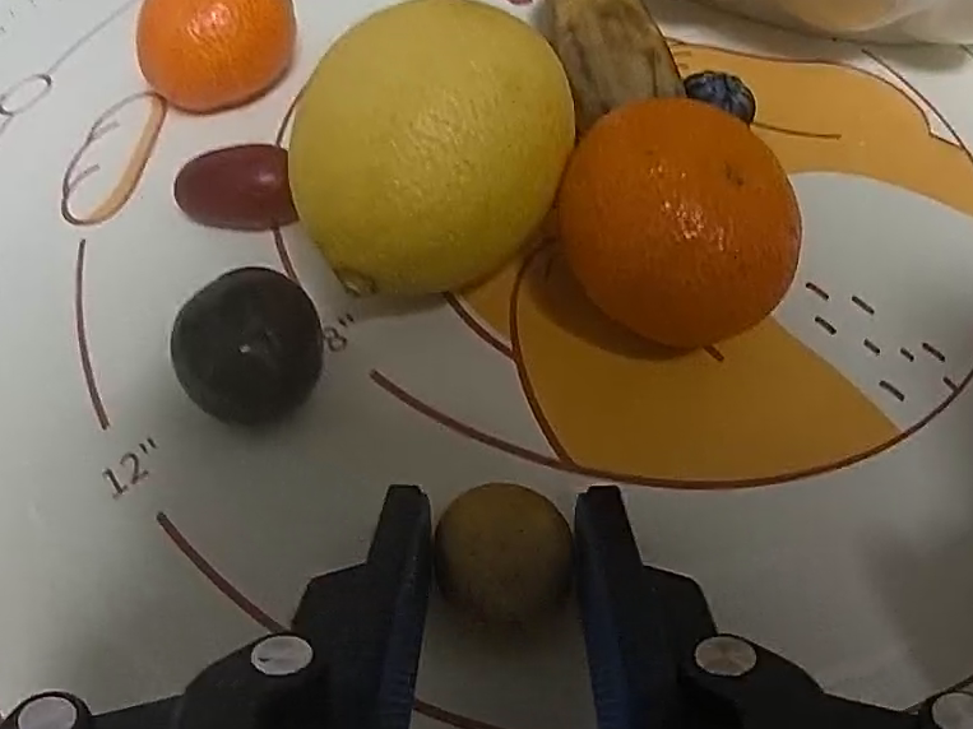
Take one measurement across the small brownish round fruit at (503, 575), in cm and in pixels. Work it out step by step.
True size ≈ 2.3 cm
Opposite edges: (503, 482), (503, 630)
Apparent size = 630 − 482 = 148 px
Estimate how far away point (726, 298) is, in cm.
13.3
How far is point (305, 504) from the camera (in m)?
0.133
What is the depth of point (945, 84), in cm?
22.4
